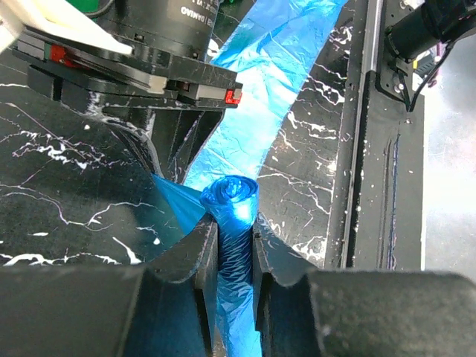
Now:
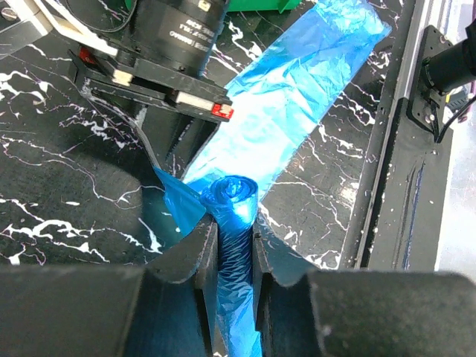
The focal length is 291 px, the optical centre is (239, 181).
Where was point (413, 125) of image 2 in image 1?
[383, 97]
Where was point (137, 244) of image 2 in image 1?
[115, 264]
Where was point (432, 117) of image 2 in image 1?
[401, 87]
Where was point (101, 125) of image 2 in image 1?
[58, 148]
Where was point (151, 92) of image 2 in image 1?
moved
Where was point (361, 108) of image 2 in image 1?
[329, 88]
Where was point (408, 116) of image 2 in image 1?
[377, 88]
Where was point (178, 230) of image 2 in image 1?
[156, 242]
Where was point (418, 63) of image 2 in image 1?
[381, 33]
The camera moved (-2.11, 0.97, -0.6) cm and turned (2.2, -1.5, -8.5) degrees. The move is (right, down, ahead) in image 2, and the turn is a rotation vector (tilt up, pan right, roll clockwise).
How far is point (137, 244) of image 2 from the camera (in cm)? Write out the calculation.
In image 1: (115, 264)
Lens distortion: small
Corrected for the turn = (115, 264) rotated by (-2.2, 1.5, 8.5) degrees = (111, 256)
Shift in x = 111 − 137 = -26 px
Pixels from centre = 111 − 239 = -128 px
Depth = (focal length × move right − pixels from centre × move ahead) / shift = (291 × (-2.11) − (-128) × (-0.6)) / (-26) = (-614.01 − 76.8) / (-26) = -690.81 / (-26) = 26.6 cm
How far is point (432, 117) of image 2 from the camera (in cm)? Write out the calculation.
In image 1: (401, 87)
Lens distortion: small
Corrected for the turn = (401, 87) rotated by (-2.2, 1.5, 8.5) degrees = (421, 123)
Shift in x = 421 − 432 = -11 px
Pixels from centre = 421 − 239 = 182 px
Depth = (focal length × move right − pixels from centre × move ahead) / shift = (291 × (-2.11) − 182 × (-0.6)) / (-11) = (-614.01 − (-109.2)) / (-11) = -504.81 / (-11) = 45.9 cm
